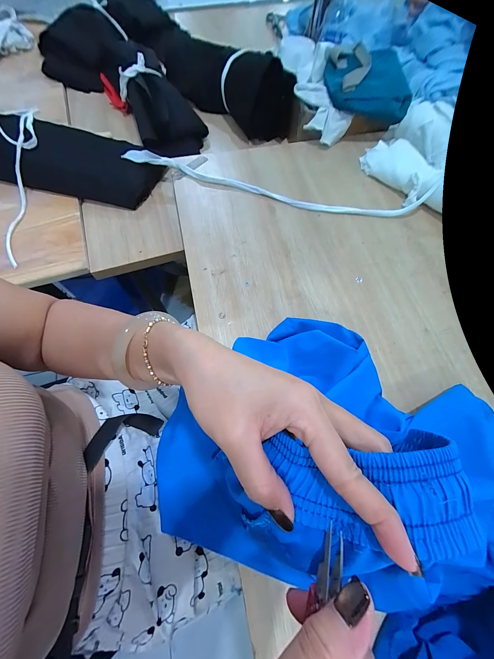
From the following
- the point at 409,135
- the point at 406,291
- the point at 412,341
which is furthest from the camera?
the point at 409,135

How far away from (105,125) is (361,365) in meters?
0.985

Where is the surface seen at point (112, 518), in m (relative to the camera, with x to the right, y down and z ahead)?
(-0.143, 0.201, 0.271)

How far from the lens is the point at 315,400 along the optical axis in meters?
0.145

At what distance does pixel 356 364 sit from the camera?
0.322 metres

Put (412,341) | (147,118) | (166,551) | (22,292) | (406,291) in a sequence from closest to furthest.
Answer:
(22,292) → (166,551) → (412,341) → (406,291) → (147,118)

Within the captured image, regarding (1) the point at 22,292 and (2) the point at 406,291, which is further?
(2) the point at 406,291

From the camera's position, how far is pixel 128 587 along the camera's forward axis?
0.275m

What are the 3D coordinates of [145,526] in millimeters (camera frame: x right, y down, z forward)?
(-116, 225, 290)

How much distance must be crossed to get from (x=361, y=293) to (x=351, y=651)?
1.439 ft

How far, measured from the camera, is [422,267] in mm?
478

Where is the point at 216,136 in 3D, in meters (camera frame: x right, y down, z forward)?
(-0.082, -0.521, 0.686)

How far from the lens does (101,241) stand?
546 mm

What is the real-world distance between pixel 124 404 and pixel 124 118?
32.58 inches

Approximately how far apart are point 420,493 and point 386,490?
0.049 ft

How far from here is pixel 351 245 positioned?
1.633 feet

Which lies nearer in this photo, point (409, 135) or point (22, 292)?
point (22, 292)

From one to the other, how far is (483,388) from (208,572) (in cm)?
47.5

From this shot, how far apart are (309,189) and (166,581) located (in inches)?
29.80

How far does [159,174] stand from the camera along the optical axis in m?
0.606

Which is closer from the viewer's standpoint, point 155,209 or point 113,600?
point 113,600

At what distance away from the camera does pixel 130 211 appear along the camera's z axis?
22.93 inches

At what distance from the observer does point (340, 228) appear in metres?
0.507
